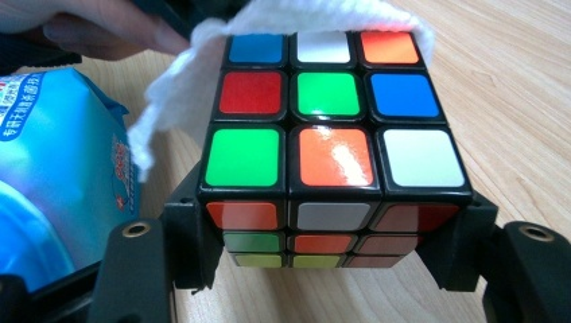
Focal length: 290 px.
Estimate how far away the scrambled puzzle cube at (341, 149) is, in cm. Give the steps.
Actual size ≈ 5.9 cm
Edges: (204, 149), (455, 149)
Apparent size = 455 - 204 = 251 px
Depth = focal length * actual size / apparent size = 290 * 5.9 / 251 = 6.8 cm
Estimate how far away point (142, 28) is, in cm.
9.8
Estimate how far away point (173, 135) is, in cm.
18.8
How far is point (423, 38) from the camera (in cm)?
9.2
